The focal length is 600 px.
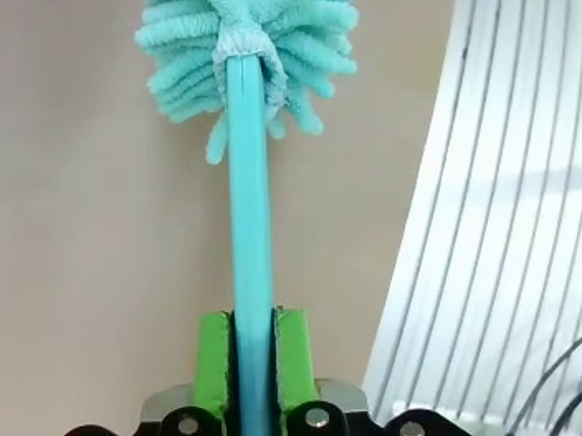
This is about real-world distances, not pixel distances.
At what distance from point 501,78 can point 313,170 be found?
29.7 cm

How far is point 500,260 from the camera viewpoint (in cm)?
58.5

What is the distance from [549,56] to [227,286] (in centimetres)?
44.2

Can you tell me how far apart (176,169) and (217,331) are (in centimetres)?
26.5

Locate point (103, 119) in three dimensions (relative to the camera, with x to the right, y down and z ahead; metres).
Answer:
(-0.123, -0.064, 0.378)

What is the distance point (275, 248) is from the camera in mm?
400

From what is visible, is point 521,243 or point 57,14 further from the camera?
point 521,243

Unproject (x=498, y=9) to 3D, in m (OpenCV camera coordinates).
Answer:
(0.225, -0.216, 0.588)

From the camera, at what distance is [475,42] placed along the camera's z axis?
1.912ft

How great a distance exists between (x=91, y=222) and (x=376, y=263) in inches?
7.62

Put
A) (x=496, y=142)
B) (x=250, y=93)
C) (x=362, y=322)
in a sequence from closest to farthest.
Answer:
(x=250, y=93)
(x=362, y=322)
(x=496, y=142)

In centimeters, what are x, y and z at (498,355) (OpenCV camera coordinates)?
(21.4, 14.2, 58.3)

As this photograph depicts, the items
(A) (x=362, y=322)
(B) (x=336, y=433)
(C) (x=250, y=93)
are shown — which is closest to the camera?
(B) (x=336, y=433)

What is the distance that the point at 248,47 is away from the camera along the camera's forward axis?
0.481ft

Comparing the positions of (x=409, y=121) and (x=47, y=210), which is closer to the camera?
(x=47, y=210)

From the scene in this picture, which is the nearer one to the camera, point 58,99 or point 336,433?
point 336,433

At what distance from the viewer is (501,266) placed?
0.58 m

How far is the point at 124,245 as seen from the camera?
381mm

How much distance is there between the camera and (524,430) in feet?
1.87

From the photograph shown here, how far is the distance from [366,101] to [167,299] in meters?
0.19

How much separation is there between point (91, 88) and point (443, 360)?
16.20 inches

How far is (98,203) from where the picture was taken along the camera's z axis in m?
0.38

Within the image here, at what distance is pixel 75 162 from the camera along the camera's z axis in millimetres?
375
